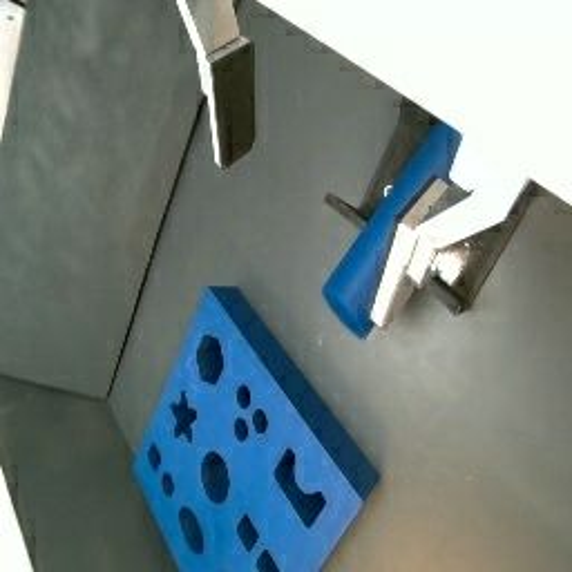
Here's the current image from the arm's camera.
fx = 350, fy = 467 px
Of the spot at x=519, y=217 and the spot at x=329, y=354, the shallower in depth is the spot at x=519, y=217.
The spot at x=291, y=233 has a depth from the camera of 39.1 cm.
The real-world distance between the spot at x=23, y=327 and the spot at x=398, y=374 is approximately 53.1 cm.
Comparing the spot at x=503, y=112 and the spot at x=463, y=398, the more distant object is the spot at x=463, y=398.
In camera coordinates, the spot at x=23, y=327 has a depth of 51.8 cm.
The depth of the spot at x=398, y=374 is 32.7 cm.
